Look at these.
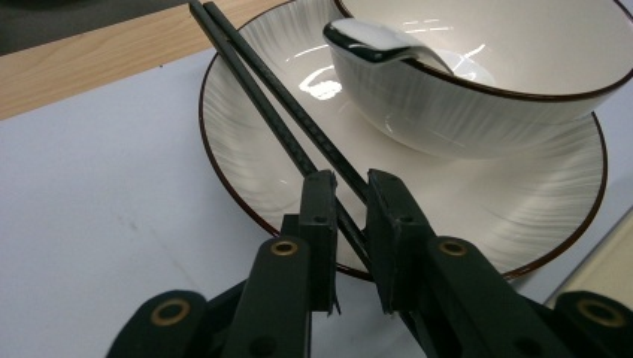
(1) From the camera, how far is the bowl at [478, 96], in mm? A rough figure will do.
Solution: approx. 93 mm
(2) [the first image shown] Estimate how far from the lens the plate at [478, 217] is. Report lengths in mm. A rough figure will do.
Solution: approx. 142 mm
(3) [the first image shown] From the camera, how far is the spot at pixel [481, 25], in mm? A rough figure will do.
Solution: approx. 162 mm
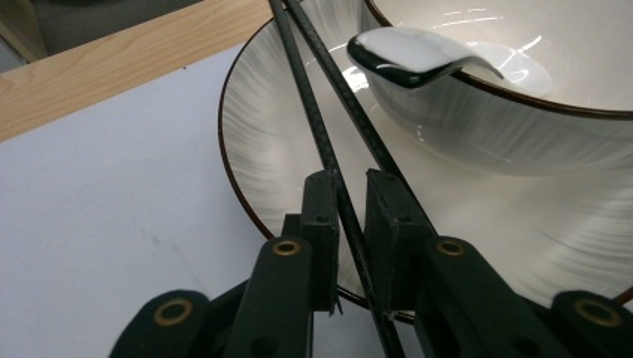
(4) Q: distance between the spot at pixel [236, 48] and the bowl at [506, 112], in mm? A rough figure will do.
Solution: approx. 168 mm
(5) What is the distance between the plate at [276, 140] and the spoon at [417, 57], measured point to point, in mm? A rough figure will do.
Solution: approx. 96 mm
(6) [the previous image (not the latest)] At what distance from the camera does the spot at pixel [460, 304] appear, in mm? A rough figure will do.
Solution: approx. 55 mm
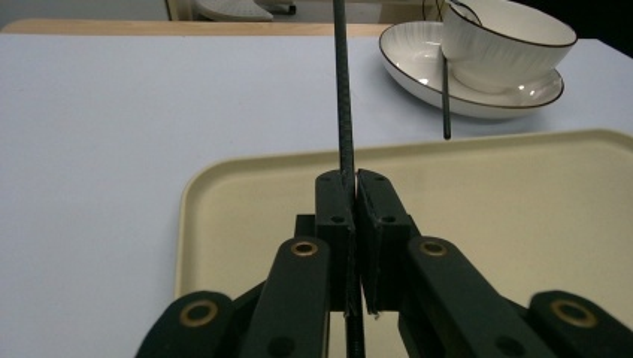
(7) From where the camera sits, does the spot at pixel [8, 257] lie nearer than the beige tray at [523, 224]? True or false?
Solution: true
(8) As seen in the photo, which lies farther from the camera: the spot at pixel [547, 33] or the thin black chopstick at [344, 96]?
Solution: the spot at pixel [547, 33]
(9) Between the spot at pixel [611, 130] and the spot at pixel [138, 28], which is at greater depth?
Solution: the spot at pixel [138, 28]
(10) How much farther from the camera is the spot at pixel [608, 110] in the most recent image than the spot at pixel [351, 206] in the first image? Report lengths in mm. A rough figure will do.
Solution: 205 mm
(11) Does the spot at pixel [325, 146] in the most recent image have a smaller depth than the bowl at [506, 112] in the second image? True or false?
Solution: false
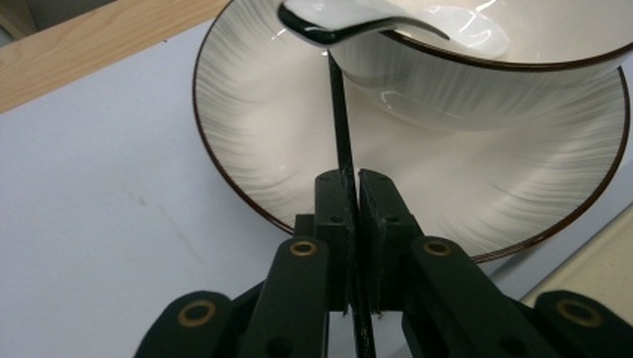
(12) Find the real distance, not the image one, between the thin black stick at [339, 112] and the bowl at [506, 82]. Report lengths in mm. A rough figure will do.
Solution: approx. 54 mm
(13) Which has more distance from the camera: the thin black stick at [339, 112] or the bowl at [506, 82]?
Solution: the thin black stick
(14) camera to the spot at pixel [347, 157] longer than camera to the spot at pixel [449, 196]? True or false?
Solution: false
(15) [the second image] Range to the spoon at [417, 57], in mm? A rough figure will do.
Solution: approx. 59 mm
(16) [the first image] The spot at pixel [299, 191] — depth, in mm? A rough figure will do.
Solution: approx. 145 mm
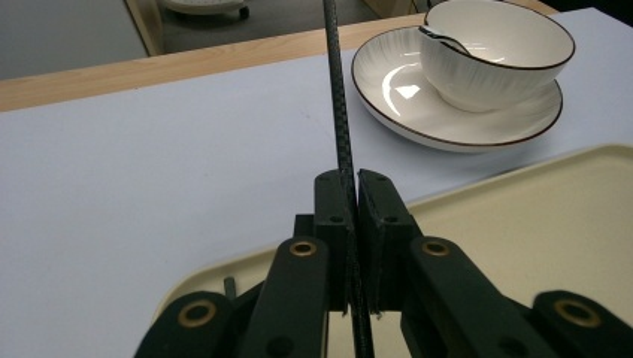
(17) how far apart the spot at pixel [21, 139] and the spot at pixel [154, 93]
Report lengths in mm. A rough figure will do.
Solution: approx. 116 mm
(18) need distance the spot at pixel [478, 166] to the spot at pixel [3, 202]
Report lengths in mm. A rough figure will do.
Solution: approx. 364 mm
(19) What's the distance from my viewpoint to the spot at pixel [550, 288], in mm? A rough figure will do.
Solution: approx. 195 mm
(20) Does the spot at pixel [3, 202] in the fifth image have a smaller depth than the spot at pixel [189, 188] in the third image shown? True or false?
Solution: false
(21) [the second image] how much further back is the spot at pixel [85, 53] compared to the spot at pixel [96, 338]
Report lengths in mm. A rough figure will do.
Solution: approx. 117 mm
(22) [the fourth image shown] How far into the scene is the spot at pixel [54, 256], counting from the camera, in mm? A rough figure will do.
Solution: approx. 142 mm
